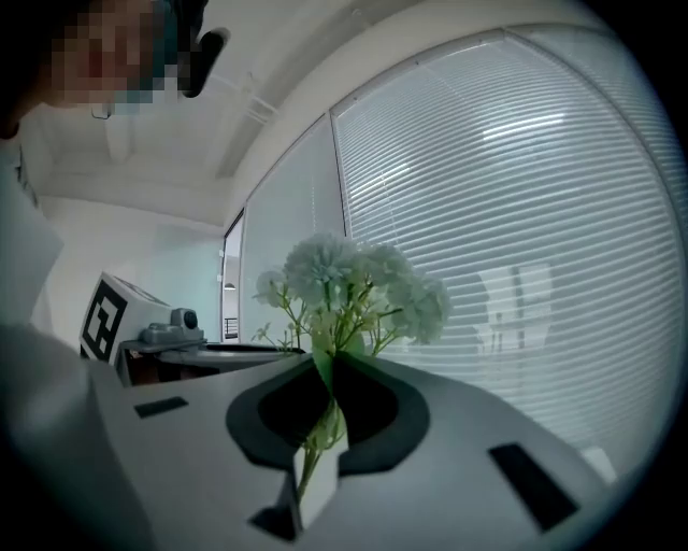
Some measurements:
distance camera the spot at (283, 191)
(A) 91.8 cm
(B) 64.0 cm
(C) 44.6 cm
A
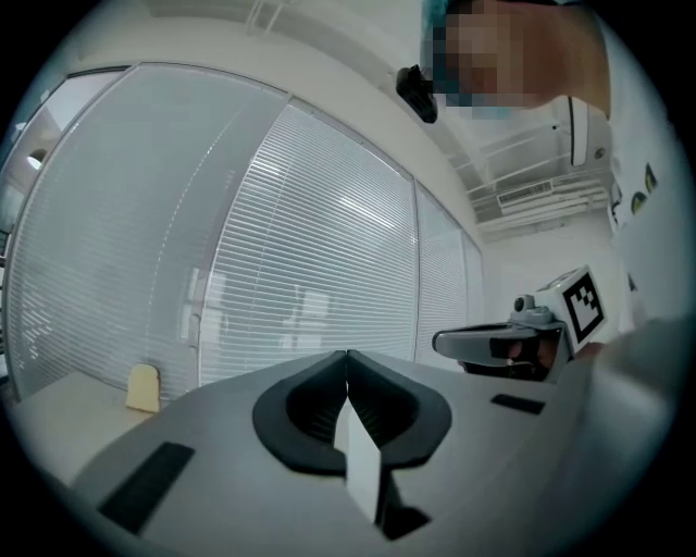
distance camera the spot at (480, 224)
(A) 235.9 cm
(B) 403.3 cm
A
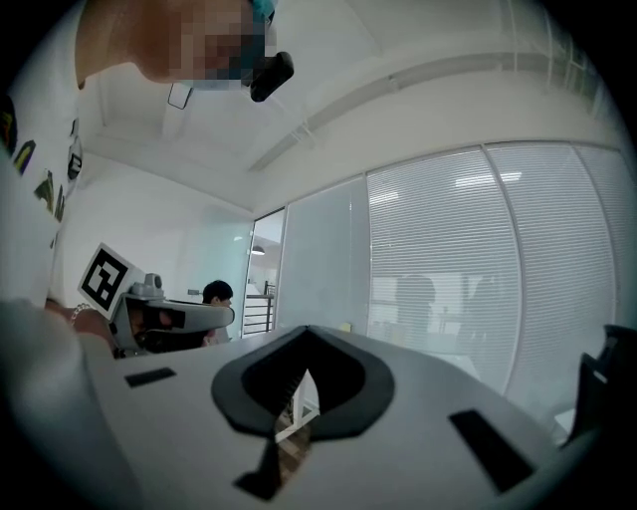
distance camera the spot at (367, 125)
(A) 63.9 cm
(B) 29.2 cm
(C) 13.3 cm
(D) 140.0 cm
D
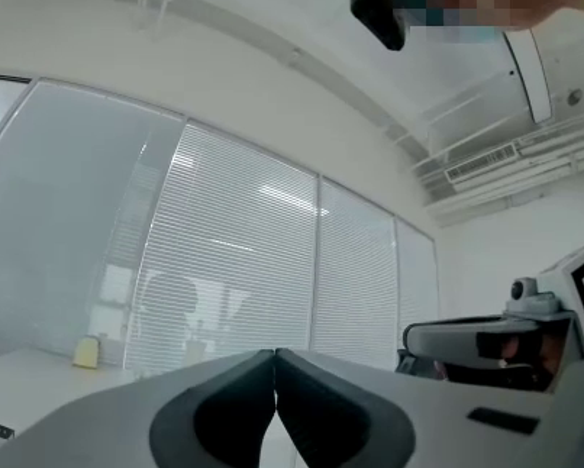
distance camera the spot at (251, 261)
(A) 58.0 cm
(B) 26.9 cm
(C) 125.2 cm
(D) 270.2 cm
C
